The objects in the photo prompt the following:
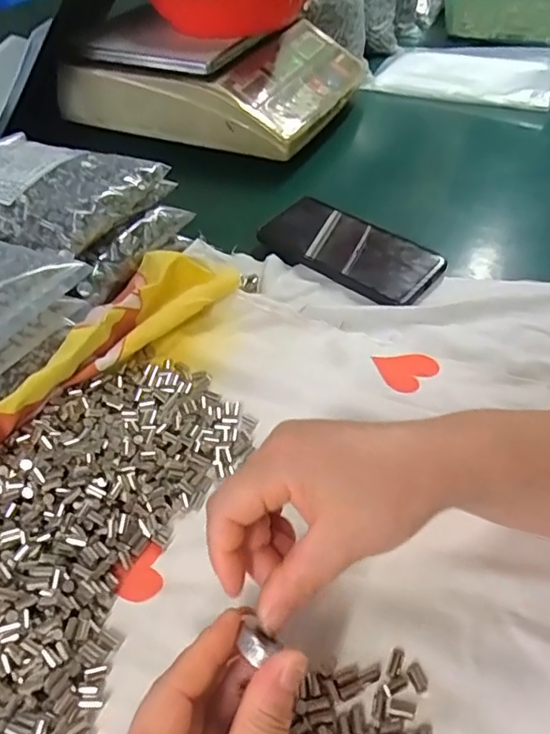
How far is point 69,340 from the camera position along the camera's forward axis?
37.8 cm

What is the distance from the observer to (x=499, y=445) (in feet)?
0.831

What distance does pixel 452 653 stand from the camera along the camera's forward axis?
0.273m

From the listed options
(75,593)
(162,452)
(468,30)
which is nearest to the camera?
(75,593)

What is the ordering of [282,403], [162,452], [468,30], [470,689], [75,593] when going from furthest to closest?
[468,30]
[282,403]
[162,452]
[75,593]
[470,689]

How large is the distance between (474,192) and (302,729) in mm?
517

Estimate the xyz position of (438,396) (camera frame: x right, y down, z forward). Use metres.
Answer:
(0.115, 0.021, 0.394)

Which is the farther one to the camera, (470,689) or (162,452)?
(162,452)

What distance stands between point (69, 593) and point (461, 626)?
20.3 centimetres

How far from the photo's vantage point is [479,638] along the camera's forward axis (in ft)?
0.910

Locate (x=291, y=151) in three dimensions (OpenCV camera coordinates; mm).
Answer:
(18, -235, 605)

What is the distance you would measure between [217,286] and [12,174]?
18.2 centimetres

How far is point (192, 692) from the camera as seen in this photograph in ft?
0.684

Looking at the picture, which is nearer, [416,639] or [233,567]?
[233,567]

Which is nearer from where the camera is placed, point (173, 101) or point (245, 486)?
point (245, 486)

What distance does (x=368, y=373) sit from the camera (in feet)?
1.344

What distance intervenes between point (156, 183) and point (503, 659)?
0.411 metres

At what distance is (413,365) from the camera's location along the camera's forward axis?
411 millimetres

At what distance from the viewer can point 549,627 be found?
283 mm

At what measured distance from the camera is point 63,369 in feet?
1.218

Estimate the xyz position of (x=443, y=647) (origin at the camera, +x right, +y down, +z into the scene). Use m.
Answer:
(0.083, 0.138, 0.276)

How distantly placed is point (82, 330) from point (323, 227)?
254 mm

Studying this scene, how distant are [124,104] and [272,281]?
1.077 ft
